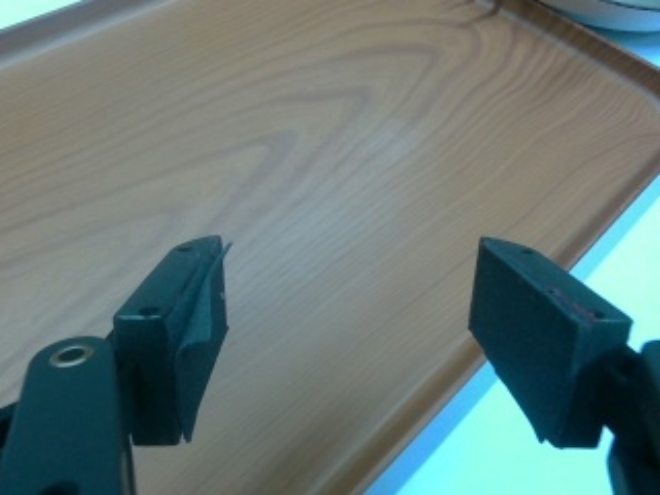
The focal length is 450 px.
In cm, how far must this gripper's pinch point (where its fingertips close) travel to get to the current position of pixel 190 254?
4.1

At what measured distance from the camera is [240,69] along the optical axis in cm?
23.2

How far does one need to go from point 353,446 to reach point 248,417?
0.115 ft

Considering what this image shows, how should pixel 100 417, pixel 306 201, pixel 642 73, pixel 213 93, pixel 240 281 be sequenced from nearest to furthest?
1. pixel 100 417
2. pixel 240 281
3. pixel 306 201
4. pixel 213 93
5. pixel 642 73

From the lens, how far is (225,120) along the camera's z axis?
21.2 centimetres

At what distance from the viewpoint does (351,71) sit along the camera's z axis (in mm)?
238

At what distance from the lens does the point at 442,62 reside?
249mm

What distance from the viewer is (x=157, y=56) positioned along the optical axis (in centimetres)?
23.2

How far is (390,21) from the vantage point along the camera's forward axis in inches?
10.42

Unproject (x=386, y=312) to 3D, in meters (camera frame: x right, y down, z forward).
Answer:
(0.021, 0.024, 0.168)

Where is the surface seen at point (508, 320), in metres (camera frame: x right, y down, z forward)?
(0.035, 0.015, 0.091)

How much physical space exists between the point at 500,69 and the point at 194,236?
18.9cm

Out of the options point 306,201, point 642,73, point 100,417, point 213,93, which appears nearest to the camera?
point 100,417

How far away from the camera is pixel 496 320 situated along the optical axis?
96 mm

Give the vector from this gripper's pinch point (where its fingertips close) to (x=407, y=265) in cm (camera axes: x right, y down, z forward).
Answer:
(2.7, -0.1, 6.6)

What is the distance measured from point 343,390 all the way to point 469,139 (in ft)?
0.449

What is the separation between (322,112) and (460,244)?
93 millimetres

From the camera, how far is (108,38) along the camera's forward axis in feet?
0.776

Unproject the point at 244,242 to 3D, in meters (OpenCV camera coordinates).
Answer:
(-0.034, -0.002, 0.178)

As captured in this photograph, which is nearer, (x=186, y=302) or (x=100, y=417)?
(x=100, y=417)

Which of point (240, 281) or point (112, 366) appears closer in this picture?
point (112, 366)

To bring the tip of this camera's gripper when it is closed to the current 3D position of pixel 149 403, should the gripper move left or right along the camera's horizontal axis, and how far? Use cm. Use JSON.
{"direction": "left", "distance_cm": 3.3}

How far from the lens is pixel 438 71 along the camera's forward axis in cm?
24.5

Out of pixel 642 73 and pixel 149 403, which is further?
pixel 642 73

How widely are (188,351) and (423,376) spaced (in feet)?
0.337

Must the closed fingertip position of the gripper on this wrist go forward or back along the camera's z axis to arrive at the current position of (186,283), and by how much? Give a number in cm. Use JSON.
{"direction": "back", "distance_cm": 3.6}

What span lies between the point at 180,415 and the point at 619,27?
1.017 ft
